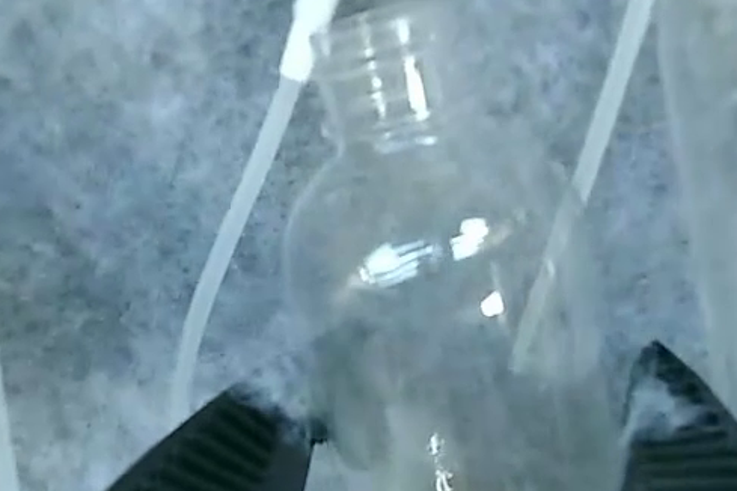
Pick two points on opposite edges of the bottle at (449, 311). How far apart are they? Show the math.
True size ≈ 4.7 cm
Endpoints: (314, 345), (590, 276)
Apparent size = √((590 - 314)² + (345 - 276)²) = 284 px
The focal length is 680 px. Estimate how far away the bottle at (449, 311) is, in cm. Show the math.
Distance from the camera = focal length · true size / apparent size = 680 · 4.7 / 284 = 11.3 cm
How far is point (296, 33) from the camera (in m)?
0.10
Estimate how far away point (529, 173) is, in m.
0.10
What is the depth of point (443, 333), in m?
0.11
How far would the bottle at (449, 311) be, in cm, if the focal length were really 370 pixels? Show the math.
Distance from the camera = focal length · true size / apparent size = 370 · 4.7 / 284 = 6.1 cm
